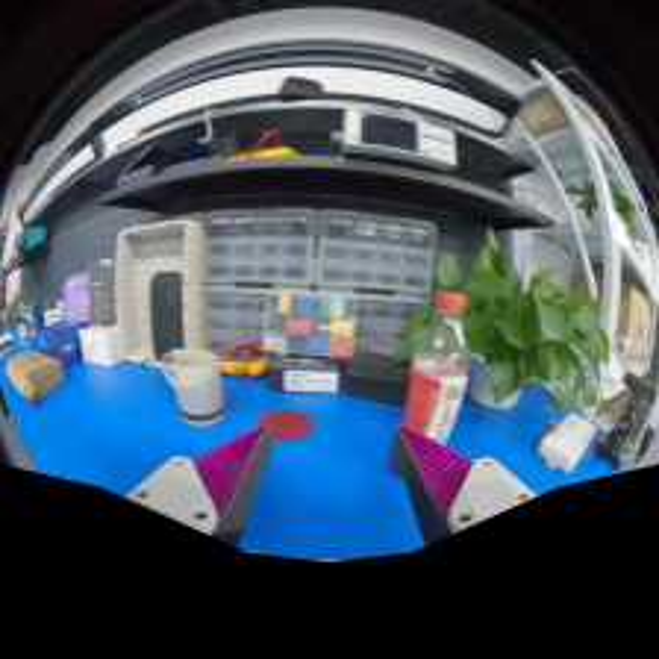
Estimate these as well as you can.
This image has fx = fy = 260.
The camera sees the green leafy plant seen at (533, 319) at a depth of 259 millimeters.
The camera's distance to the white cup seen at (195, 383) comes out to 338 millimeters.
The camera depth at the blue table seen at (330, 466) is 307 millimeters.
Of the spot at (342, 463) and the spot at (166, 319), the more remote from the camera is the spot at (166, 319).
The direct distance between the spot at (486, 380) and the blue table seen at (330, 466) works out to 368 millimeters.
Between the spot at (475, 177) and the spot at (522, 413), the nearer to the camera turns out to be the spot at (522, 413).
